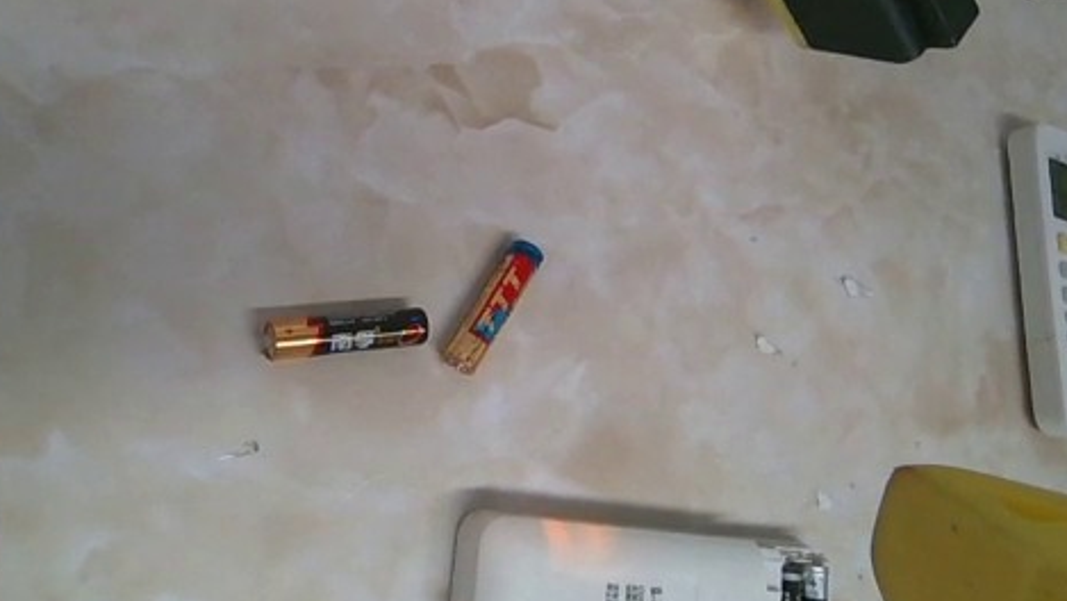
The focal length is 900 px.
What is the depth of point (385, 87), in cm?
26.1
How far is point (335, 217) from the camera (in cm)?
24.5
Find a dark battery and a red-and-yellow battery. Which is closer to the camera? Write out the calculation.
Dark battery: pixel (290, 340), depth ≈ 22.2 cm
Red-and-yellow battery: pixel (522, 260), depth ≈ 25.7 cm
Compare the depths: 22.2 < 25.7
Closer to the camera: dark battery
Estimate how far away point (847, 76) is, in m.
0.35
